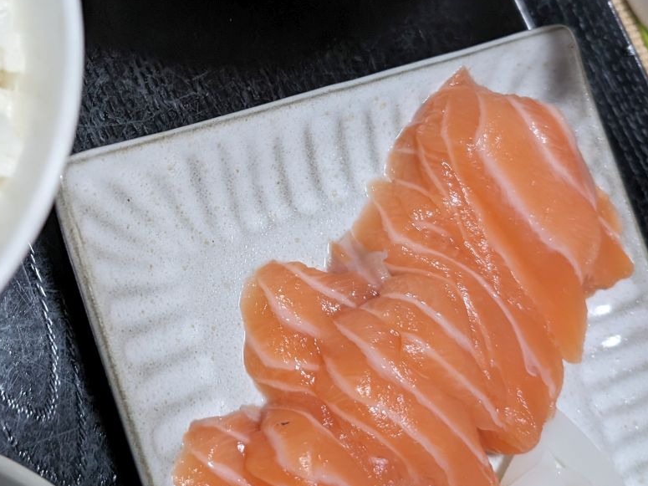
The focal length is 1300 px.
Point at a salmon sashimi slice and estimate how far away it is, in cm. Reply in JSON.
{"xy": [512, 194], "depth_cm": 26.0}
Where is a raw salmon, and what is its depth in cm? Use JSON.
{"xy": [399, 369], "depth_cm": 24.1}
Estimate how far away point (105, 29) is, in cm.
25.5
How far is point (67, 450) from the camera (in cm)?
23.3
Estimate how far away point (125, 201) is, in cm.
24.3
